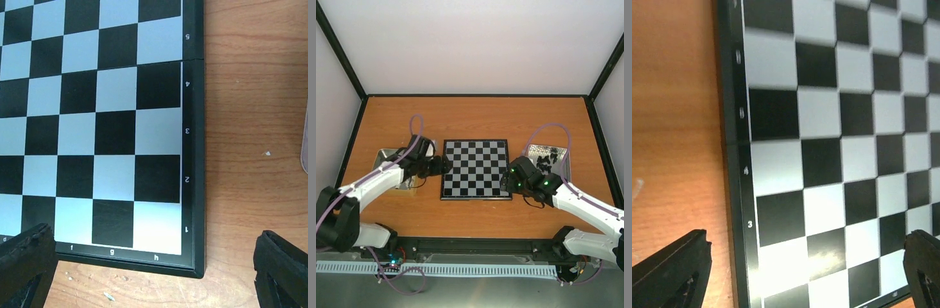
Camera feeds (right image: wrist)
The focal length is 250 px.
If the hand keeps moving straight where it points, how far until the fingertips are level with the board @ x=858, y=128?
The forward distance from the fingertips along the approach axis to the board @ x=858, y=128 is 10.3 cm.
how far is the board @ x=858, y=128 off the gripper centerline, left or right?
The lateral offset of the board @ x=858, y=128 from the gripper fingertips is 3.7 cm to the right.
